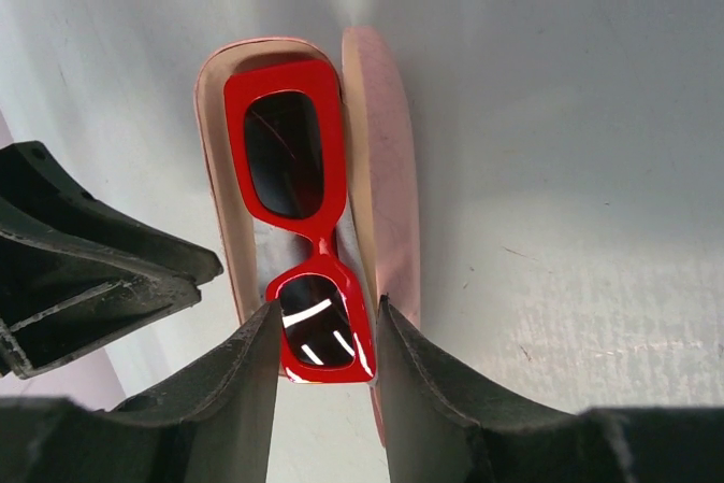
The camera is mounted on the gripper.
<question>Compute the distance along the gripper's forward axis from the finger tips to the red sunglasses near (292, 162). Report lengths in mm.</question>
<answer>51</answer>
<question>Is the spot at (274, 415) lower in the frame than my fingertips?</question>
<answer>Yes.</answer>
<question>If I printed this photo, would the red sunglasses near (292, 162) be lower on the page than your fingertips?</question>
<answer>No.</answer>
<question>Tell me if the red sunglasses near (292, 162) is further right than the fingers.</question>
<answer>No.</answer>
